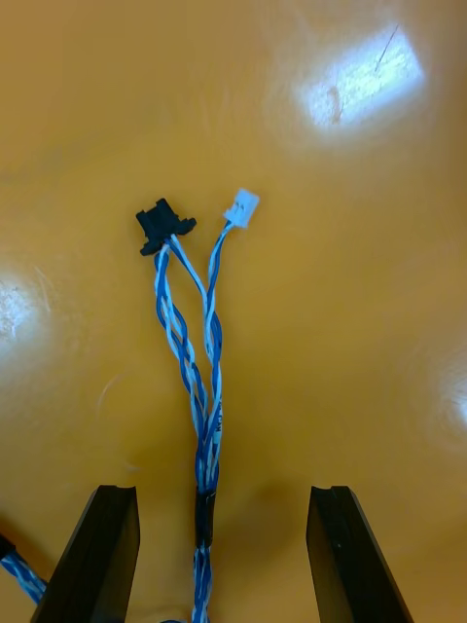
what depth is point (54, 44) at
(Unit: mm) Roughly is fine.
About 90 mm

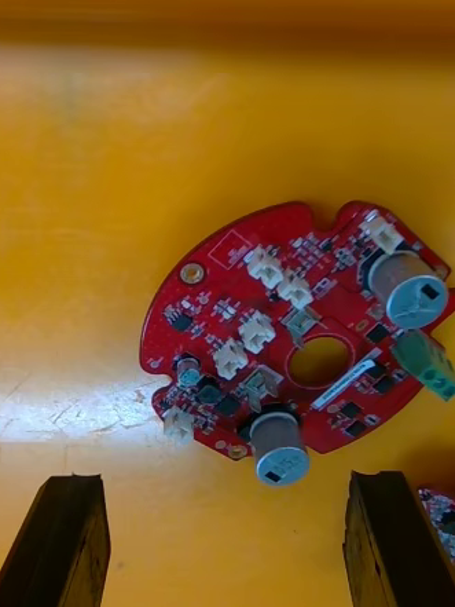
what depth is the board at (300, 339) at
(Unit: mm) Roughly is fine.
About 154 mm

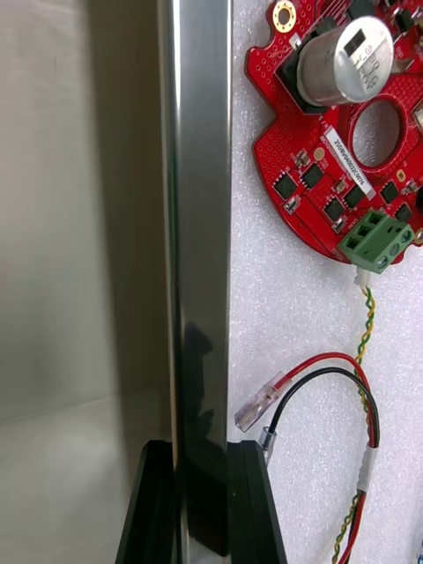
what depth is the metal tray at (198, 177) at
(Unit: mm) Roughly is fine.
About 63 mm

